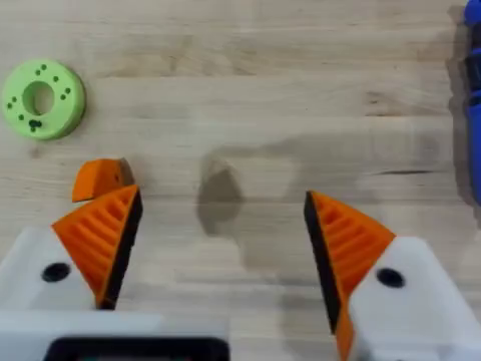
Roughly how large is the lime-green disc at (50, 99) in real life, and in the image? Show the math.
True size ≈ 9.1 cm
Edge pixels: (2, 99), (84, 99)
Size in pixels = 84 - 2 = 82 px
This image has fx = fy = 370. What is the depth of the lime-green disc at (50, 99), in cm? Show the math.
Distance from the camera = focal length · true size / size in pixels = 370 · 9.1 / 82 = 41.1 cm
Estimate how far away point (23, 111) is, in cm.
40.0
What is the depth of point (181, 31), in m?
0.403
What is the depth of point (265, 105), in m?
0.393
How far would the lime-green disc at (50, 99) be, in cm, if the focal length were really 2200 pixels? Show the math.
Distance from the camera = focal length · true size / size in pixels = 2200 · 9.1 / 82 = 244.1 cm
